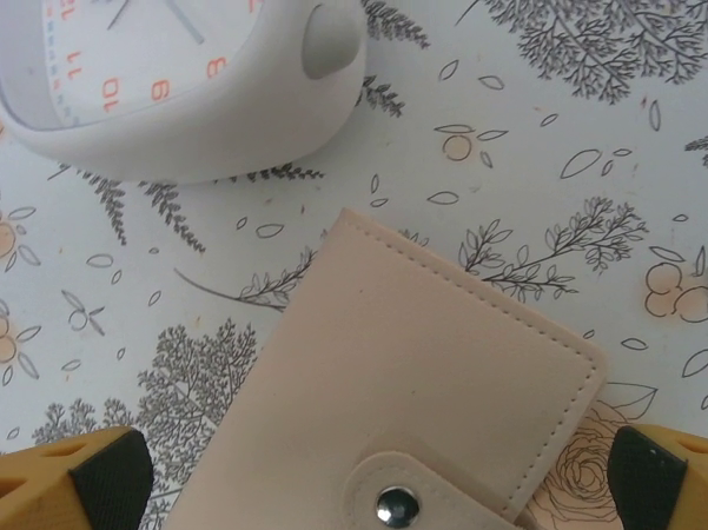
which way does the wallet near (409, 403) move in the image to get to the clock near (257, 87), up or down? Up
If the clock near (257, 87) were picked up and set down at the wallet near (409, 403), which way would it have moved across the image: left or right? Right
